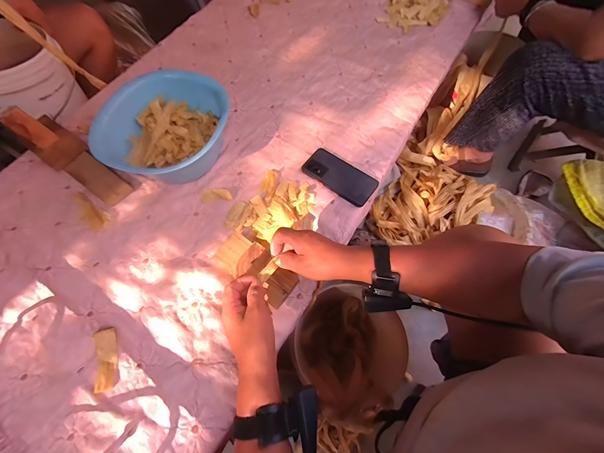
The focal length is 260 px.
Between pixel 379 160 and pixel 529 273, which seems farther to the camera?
pixel 379 160

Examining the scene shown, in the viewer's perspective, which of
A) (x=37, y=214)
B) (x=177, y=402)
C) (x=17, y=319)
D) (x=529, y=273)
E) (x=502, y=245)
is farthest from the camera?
(x=37, y=214)

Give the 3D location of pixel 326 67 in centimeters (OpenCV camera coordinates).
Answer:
(6.7, -44.5, 71.8)

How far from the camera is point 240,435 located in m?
0.290

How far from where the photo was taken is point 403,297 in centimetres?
38.4

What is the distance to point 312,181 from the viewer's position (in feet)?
1.919

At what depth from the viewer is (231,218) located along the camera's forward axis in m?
0.544

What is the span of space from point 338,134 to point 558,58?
1.635 feet

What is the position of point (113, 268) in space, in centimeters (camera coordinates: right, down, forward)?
(-37.9, 8.5, 51.5)

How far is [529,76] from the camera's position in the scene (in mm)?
598

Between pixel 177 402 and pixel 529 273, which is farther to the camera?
pixel 177 402

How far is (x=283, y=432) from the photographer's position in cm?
29.8

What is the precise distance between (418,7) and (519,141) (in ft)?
2.240

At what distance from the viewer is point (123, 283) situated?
0.504 meters

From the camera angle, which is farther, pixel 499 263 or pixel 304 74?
pixel 304 74

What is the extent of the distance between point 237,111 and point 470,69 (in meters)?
0.754

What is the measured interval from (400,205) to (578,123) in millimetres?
483

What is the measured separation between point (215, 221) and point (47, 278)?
0.347 m

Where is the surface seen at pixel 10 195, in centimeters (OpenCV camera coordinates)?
(-65.6, -7.0, 57.6)

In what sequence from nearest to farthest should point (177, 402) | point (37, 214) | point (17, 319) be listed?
point (177, 402) < point (17, 319) < point (37, 214)

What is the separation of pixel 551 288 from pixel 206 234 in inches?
21.23

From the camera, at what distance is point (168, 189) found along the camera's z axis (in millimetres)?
582

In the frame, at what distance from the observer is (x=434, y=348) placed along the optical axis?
1.763ft
